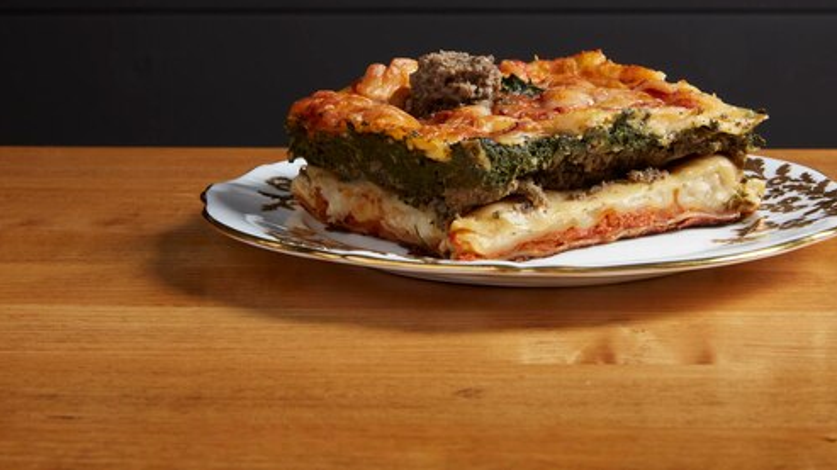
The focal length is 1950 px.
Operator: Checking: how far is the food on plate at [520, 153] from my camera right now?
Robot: That's 62.9 centimeters.
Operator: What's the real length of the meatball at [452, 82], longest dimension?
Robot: About 3.1 centimeters.
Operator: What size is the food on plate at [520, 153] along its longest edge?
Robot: I make the food on plate at [520, 153] about 15.6 centimeters.
